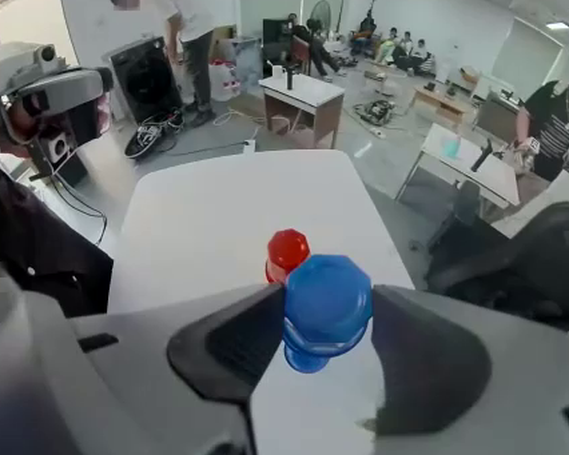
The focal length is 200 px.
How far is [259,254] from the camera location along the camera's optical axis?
397 millimetres

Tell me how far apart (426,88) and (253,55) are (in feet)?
9.22

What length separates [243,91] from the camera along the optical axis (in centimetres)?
262.9

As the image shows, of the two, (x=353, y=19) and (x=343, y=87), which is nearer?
(x=343, y=87)

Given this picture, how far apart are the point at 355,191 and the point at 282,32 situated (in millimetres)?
3783

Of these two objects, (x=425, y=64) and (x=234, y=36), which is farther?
(x=425, y=64)

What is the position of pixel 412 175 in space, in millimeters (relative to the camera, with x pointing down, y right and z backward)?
(-362, 933, -1247)

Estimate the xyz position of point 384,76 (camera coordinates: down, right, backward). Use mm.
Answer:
(-2244, 1423, -2209)

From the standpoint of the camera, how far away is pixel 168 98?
1.87 m

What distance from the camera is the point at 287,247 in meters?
0.23

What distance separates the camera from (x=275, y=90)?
52.65 inches

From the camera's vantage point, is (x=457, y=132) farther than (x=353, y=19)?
No

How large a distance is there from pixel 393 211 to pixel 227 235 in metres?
1.35

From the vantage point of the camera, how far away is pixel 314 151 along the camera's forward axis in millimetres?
537

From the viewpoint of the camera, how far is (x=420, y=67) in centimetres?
335.0

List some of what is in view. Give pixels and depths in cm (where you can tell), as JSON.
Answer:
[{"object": "red cup", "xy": [287, 252], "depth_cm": 22.6}, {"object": "held blue cup", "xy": [325, 308]}, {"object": "counter", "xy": [229, 211], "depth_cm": 44.7}]

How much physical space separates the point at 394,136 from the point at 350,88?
156.6 centimetres

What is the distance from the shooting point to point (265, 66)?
273.2cm
